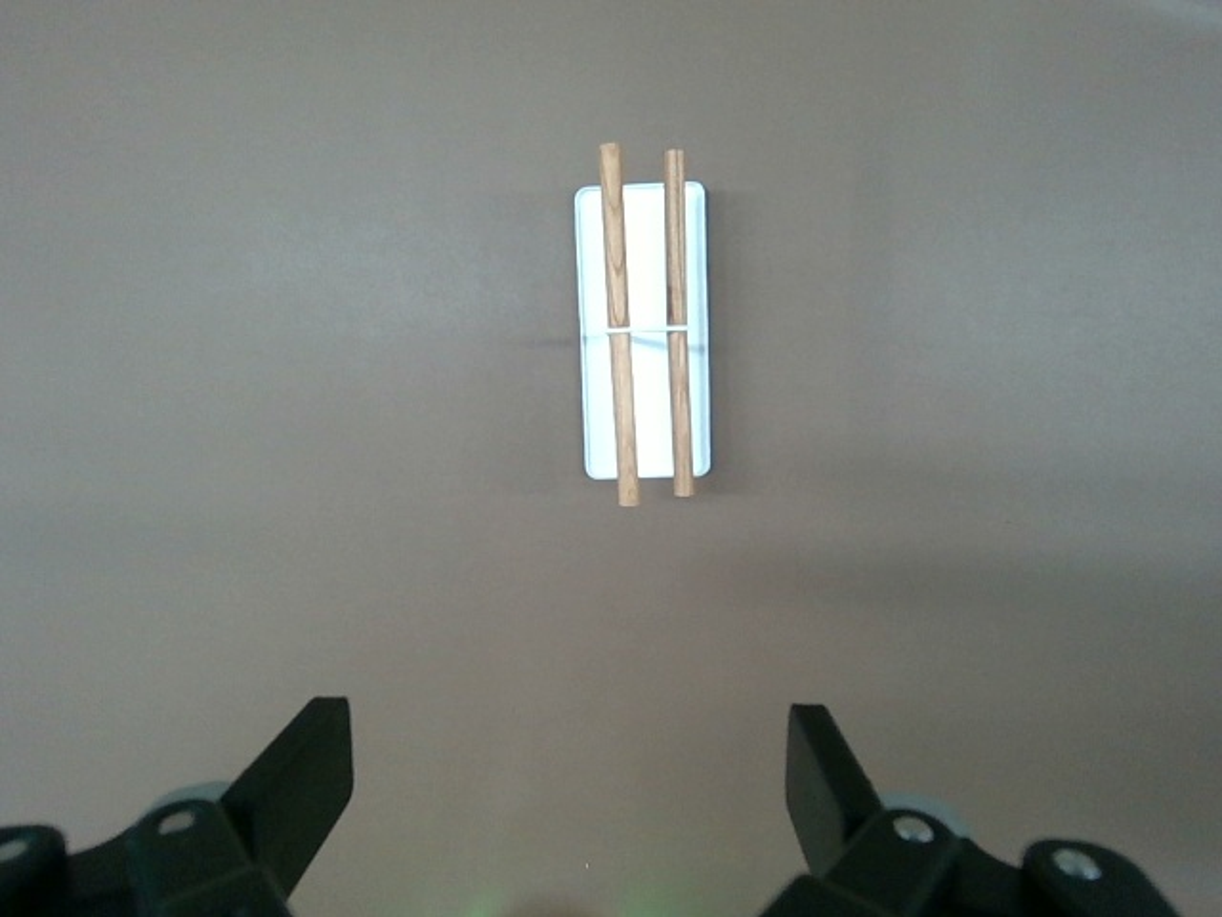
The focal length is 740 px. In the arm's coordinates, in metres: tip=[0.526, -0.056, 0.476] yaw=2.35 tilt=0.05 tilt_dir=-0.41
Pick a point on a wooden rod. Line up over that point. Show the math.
Wooden rod: at (608, 153)
Going straight down, the gripper lands at: (625, 502)
Gap right in the picture ≈ -0.006 m
Gap up in the picture ≈ 0.232 m
Picture right, in the arm's axes = (cos(yaw), sin(yaw)) = (cos(2.35), sin(2.35)) = (-0.703, 0.711)
Picture up, in the arm's axes = (-sin(yaw), cos(yaw)) = (-0.711, -0.703)
Move = gap right × picture right + gap up × picture up = -0.006 × (-0.703, 0.711) + 0.232 × (-0.711, -0.703) = (-0.161, -0.167) m
New position = tip + move = (0.526, -0.056) + (-0.161, -0.167) = (0.365, -0.223) m
Distance to move = √((-0.161)² + (-0.167)²) = 0.232 m
Lined up before moving (within 0.02 m)? 0.232 ≥ 0.02, so no
